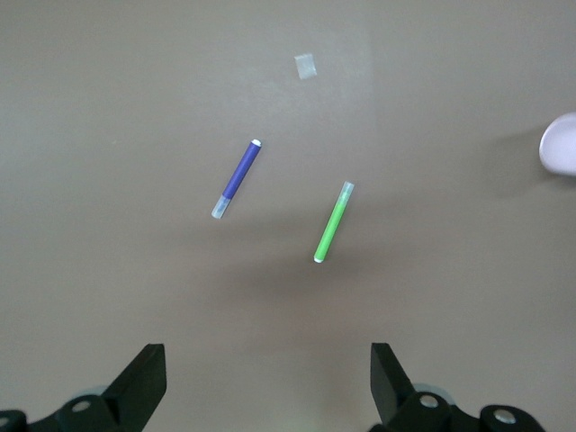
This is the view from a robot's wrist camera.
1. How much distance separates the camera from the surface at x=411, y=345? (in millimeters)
It's about 578 mm away.
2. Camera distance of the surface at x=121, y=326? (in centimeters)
I'd say 58.3 cm.
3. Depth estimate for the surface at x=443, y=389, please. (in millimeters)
Around 595 mm.
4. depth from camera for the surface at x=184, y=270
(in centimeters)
Looks like 55.9 cm.
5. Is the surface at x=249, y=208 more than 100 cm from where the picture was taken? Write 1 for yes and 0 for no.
0
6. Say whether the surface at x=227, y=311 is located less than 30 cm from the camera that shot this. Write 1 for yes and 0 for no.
0
